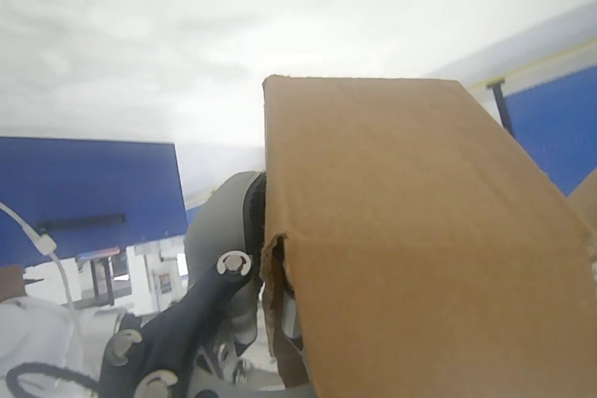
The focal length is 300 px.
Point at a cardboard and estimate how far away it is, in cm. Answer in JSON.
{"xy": [434, 263], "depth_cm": 6.6}
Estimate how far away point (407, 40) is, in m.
0.355
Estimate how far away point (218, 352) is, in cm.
7.5
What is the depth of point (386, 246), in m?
0.068
